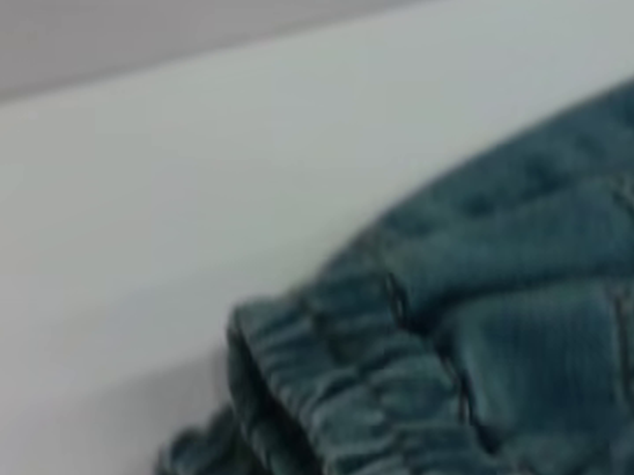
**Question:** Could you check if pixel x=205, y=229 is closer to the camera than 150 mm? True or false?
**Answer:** False

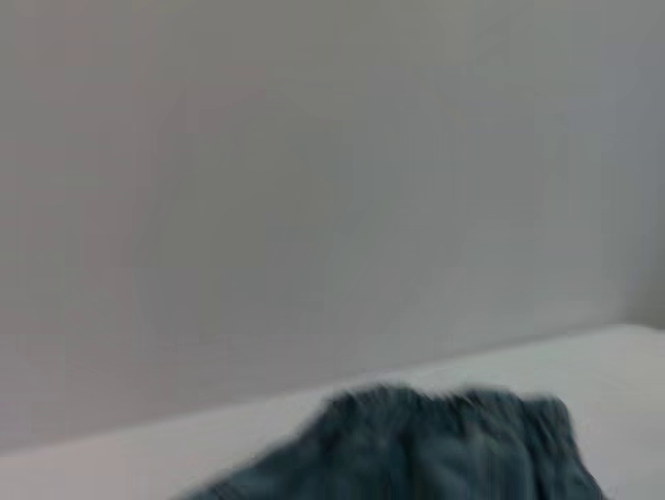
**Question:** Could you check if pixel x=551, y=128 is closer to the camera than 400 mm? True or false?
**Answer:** False

